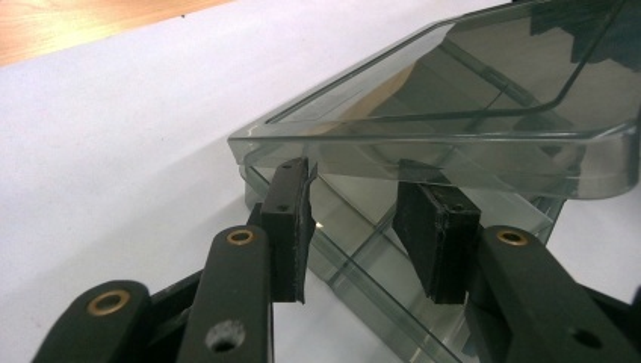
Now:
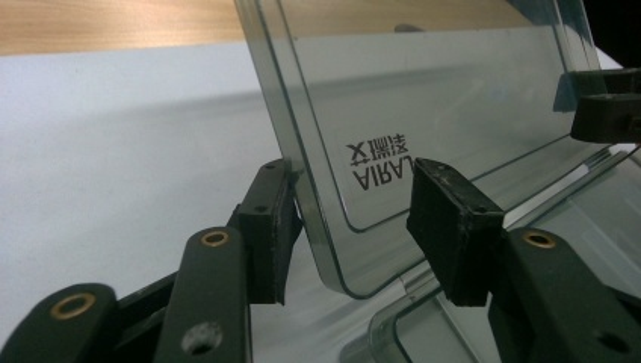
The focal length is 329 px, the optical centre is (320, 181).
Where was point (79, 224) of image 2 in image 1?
[65, 167]
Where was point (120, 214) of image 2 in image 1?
[89, 156]
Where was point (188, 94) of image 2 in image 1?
[111, 74]
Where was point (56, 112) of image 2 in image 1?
[20, 106]
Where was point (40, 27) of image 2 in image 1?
out of view
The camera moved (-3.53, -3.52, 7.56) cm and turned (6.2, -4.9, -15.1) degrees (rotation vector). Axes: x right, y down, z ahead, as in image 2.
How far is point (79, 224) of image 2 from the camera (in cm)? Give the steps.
Same point in image 1: (65, 167)
Lens distortion: small
Corrected for the turn = (65, 167) rotated by (-6.2, 4.9, 15.1) degrees = (116, 144)
Disparity in y = 144 − 224 = -80 px
Pixels from centre = 144 − 181 = -37 px
Depth = (focal length × move down − pixels from centre × move ahead) ÷ disparity = (329 × (-3.52) − (-37) × 7.56) ÷ (-80) = (-1158.08 − (-279.72)) ÷ (-80) = -878.36 ÷ (-80) = 11.0 cm
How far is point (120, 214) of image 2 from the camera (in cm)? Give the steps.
Same point in image 1: (89, 156)
Lens distortion: small
Corrected for the turn = (89, 156) rotated by (-6.2, 4.9, 15.1) degrees = (140, 140)
Disparity in y = 140 − 214 = -74 px
Pixels from centre = 140 − 181 = -41 px
Depth = (focal length × move down − pixels from centre × move ahead) ÷ disparity = (329 × (-3.52) − (-41) × 7.56) ÷ (-74) = (-1158.08 − (-309.96)) ÷ (-74) = -848.12 ÷ (-74) = 11.5 cm
